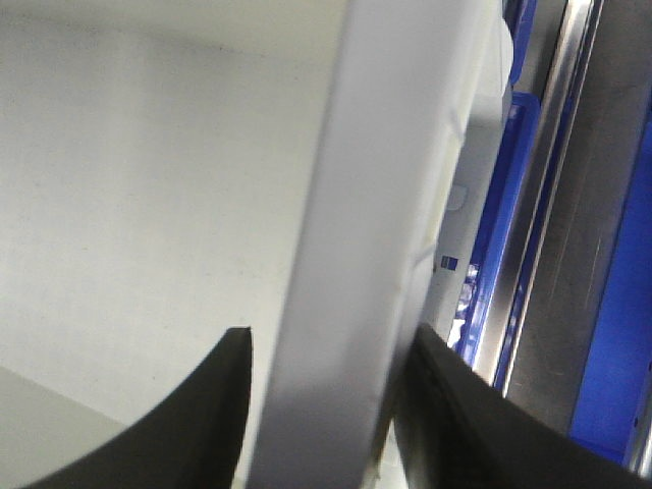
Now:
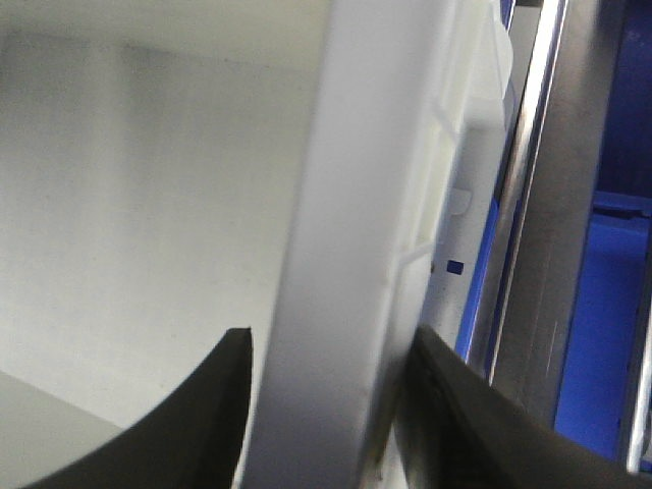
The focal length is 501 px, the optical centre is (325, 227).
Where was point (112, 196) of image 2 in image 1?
[139, 96]
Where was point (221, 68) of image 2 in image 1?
out of view
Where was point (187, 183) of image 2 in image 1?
[214, 79]
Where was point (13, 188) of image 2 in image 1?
[40, 92]
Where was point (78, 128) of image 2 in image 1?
[99, 25]
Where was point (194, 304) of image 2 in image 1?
[227, 204]
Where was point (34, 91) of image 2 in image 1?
out of view
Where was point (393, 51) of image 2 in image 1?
moved
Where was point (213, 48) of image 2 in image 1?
out of view
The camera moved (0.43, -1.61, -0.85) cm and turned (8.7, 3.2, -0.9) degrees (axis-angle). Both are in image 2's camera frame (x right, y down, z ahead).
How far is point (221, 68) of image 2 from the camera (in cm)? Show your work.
Same point in image 1: out of view, so can't triangulate
Estimated depth ≈ 31.1 cm
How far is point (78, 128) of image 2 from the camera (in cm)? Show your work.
Same point in image 1: (99, 25)
Lens distortion: small
Without the rotation = (99, 25) rotated by (-8.7, -3.2, 0.9) degrees = (79, 101)
Shift in y = 101 − 128 = -27 px
Pixels from centre = 101 − 227 = -126 px
Depth = (focal length × move down − pixels from centre × move ahead) / shift = (501 × (-1.61) − (-126) × (-0.85)) / (-27) = (-806.61 − 107.1) / (-27) = -913.71 / (-27) = 33.8 cm
